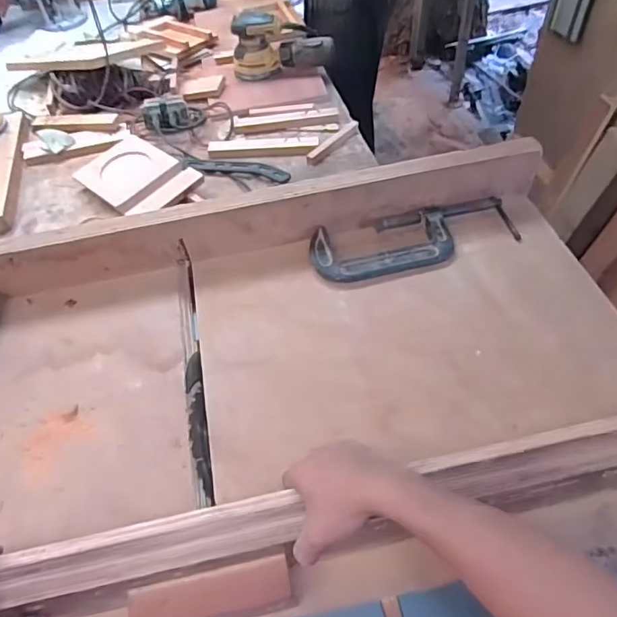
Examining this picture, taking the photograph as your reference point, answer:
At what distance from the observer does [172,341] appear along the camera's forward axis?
735 mm

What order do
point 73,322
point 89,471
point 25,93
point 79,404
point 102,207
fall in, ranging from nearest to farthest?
1. point 89,471
2. point 79,404
3. point 73,322
4. point 102,207
5. point 25,93

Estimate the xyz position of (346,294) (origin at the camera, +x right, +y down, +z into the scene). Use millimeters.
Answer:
(58, -20, 756)

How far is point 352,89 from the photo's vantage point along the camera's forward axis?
172.6 centimetres

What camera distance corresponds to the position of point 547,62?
184.8 cm

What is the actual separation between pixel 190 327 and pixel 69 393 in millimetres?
198

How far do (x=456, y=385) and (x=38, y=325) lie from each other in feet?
2.122

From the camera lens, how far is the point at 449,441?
1.921 ft

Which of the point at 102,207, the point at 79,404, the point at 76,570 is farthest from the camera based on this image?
the point at 102,207

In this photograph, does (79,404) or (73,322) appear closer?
(79,404)

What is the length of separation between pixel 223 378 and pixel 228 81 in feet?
2.990

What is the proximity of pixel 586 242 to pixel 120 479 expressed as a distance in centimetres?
160.5

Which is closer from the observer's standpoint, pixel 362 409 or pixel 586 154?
pixel 362 409

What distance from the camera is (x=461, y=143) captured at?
240.6 cm

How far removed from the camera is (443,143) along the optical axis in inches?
96.59

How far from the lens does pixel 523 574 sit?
1.175 feet

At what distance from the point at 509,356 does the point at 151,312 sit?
54.4 cm

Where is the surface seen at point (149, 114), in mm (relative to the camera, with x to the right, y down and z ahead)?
(-379, -457, 1151)

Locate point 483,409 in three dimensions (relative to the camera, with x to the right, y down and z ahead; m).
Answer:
(0.223, 0.131, 0.617)

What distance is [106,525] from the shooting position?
0.569m

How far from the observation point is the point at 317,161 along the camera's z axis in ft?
3.539

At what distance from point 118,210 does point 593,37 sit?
1628 mm

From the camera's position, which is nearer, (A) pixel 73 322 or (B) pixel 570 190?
(A) pixel 73 322
